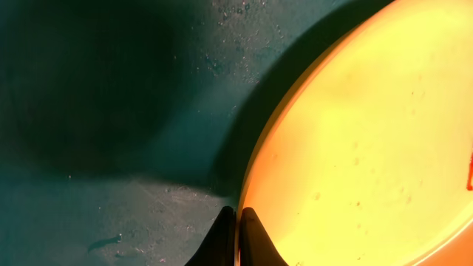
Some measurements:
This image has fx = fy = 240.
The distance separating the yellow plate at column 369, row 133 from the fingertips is 7 centimeters.
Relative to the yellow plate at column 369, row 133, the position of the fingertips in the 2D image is lower.
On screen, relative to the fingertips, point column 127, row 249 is lower.
